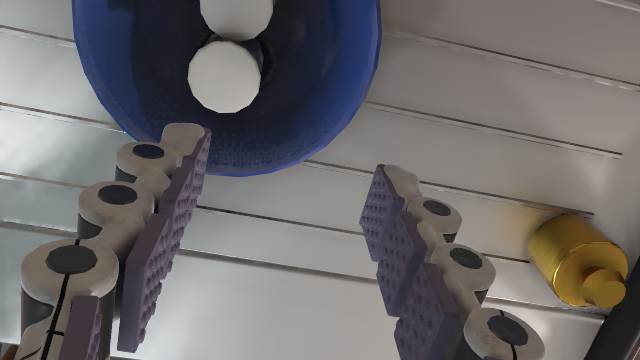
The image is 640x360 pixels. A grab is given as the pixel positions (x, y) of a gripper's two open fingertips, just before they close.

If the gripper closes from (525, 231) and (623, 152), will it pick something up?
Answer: No

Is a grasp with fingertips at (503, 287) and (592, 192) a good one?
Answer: No

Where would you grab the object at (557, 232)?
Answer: [[532, 296], [623, 223]]

